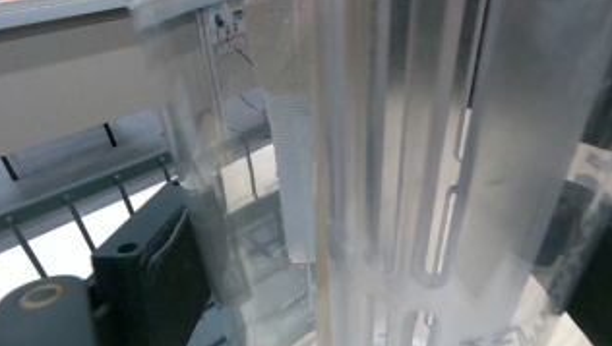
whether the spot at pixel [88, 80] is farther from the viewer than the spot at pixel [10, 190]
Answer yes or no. No
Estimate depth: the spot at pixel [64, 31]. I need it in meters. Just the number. 1.36
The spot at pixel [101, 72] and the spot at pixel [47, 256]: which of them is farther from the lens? spot at pixel [101, 72]
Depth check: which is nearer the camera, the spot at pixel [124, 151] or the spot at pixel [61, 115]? spot at pixel [61, 115]
